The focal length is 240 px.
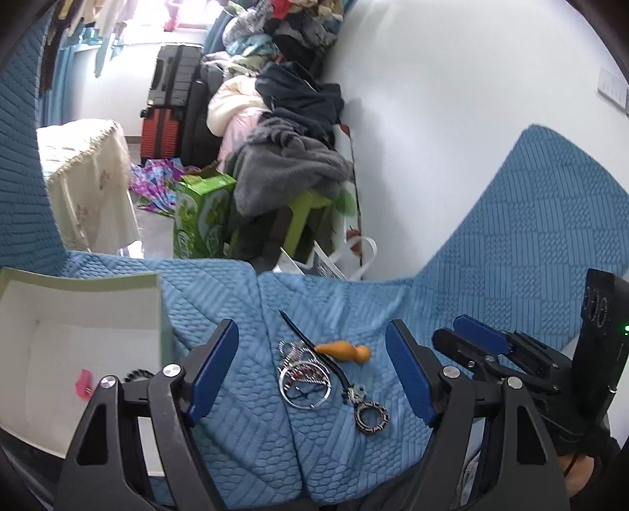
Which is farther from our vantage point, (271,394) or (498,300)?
(498,300)

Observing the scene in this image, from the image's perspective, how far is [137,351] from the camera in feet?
0.717

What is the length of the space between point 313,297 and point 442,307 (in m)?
0.285

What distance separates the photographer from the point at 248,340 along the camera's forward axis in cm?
29.5

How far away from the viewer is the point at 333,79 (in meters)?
1.061

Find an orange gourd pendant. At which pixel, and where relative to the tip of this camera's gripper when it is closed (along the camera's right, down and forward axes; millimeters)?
(344, 352), offset (45, 91, 179)

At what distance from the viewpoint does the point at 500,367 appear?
4.02 inches

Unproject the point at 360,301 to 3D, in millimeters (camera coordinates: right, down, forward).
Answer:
(91, 78, 440)

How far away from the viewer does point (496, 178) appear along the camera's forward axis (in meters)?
0.369

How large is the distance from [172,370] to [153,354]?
8.69 inches

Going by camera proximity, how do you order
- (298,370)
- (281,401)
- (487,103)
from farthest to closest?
(487,103)
(298,370)
(281,401)

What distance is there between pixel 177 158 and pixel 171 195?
13.69 inches

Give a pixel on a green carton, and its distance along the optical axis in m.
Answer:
[203,219], 0.705 m

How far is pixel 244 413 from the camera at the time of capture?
22.2cm

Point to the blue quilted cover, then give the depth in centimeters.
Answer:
(252,444), 19.6 centimeters

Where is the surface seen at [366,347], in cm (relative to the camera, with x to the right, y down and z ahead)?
(7.9, 12.8, 32.8)

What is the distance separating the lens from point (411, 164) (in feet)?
2.143

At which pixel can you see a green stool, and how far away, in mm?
(303, 212), 686 mm

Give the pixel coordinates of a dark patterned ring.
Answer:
(372,419)

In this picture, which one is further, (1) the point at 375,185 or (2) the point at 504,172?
(1) the point at 375,185

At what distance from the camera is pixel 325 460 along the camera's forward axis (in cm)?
20.5

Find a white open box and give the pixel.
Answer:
(79, 338)

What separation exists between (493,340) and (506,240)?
0.318 m
